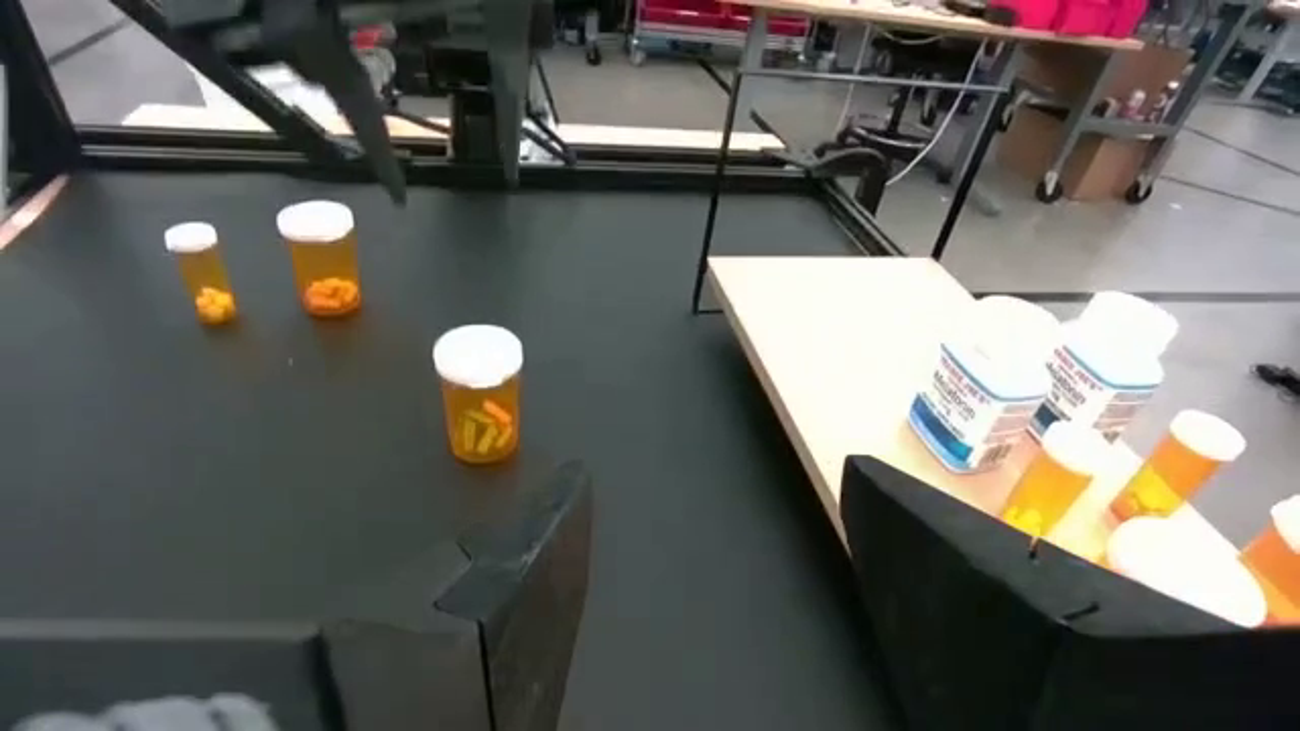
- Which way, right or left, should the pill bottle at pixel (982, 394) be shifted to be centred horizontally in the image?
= left
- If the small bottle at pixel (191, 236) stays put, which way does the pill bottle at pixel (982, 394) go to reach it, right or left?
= left
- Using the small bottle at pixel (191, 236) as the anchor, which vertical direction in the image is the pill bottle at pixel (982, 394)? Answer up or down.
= down
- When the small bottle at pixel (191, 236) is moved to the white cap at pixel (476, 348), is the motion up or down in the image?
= down
